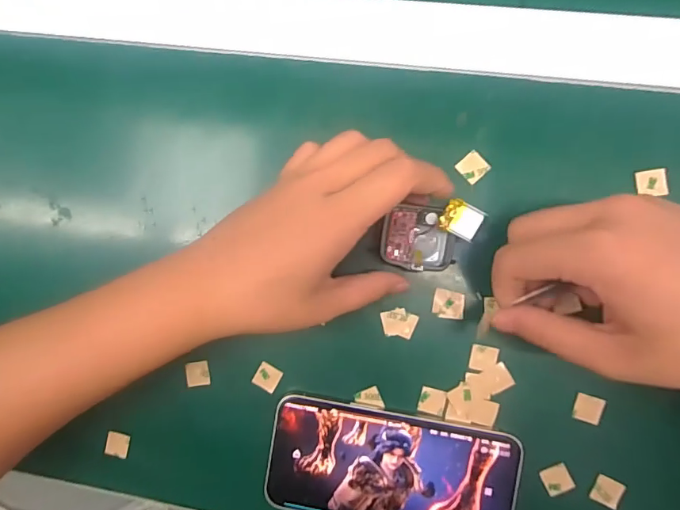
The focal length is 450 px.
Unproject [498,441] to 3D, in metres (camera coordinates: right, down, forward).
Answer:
(0.092, 0.110, 0.277)

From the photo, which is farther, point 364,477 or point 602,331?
point 364,477

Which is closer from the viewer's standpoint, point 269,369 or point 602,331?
point 602,331

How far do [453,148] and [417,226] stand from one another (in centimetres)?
56.2

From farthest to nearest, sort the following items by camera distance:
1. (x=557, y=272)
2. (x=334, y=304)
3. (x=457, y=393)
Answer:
1. (x=457, y=393)
2. (x=334, y=304)
3. (x=557, y=272)

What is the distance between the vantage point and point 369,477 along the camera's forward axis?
276 millimetres

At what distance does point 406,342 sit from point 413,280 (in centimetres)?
3.9

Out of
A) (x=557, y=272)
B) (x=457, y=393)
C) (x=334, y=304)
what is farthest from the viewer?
(x=457, y=393)

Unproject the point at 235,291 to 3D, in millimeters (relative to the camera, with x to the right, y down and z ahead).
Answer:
(-54, 19, 227)

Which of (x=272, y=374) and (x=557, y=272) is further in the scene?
(x=272, y=374)

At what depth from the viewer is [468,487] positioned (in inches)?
10.90

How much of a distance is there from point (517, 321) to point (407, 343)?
6.7 centimetres

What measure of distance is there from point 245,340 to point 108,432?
0.11 m

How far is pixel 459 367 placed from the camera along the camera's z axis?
11.19 inches

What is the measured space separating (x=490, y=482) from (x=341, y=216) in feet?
0.61

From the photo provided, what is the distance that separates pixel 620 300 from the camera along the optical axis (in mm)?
206

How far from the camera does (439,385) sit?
0.28 metres

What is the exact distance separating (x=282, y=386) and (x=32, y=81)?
55.2cm

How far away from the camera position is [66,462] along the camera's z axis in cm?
27.1

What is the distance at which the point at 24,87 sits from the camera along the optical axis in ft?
1.81

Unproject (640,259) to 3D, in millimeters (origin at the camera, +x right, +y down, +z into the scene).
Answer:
(122, 2, 201)

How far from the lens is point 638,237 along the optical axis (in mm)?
203

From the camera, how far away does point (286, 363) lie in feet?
0.94
